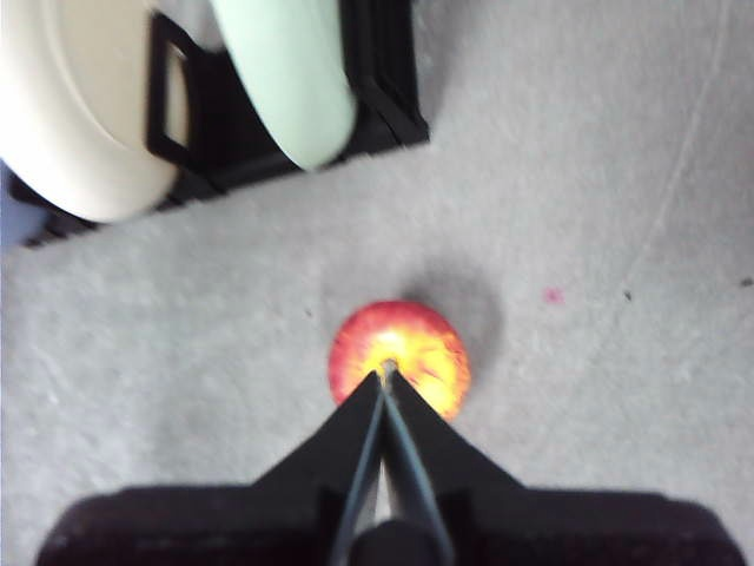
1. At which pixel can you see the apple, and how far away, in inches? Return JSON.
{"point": [399, 357], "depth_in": 10.5}
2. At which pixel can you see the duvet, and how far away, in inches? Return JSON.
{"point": null, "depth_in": null}
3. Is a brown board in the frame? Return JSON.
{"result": false}
